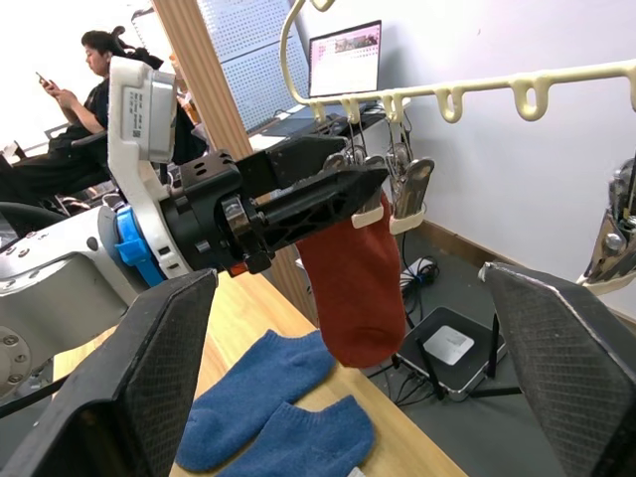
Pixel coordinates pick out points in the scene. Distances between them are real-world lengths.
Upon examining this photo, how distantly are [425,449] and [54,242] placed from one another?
0.30 meters

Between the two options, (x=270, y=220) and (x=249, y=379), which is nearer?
(x=270, y=220)

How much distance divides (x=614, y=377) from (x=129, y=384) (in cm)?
7.6

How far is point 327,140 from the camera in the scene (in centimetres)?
21.6

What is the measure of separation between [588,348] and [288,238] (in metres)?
0.14

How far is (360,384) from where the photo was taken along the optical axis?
1.254 ft

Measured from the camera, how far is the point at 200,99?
0.48 metres

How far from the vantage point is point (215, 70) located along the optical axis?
487mm

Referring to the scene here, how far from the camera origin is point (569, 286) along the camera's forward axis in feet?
0.25

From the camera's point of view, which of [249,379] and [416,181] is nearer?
[416,181]

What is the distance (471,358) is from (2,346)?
1.11 meters

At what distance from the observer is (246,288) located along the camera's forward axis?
1.953 feet

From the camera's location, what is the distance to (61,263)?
0.17 metres

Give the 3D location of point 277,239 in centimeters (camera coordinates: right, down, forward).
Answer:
(-2.1, 0.0, 18.9)

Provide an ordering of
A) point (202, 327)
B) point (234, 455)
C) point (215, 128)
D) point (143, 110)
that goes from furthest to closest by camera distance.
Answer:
point (215, 128) > point (234, 455) > point (143, 110) > point (202, 327)

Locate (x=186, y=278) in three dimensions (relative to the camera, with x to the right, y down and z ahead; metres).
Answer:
(-0.032, 0.009, 0.092)

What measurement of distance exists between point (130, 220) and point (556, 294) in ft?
0.58

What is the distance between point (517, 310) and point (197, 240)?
14.1cm

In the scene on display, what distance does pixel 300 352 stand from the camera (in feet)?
1.41

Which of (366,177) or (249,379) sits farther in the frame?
(249,379)

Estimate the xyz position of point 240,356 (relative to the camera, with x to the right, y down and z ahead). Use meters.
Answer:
(-0.096, 0.142, 0.473)

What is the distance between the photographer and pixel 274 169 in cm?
22.2

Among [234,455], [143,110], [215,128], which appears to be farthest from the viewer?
[215,128]
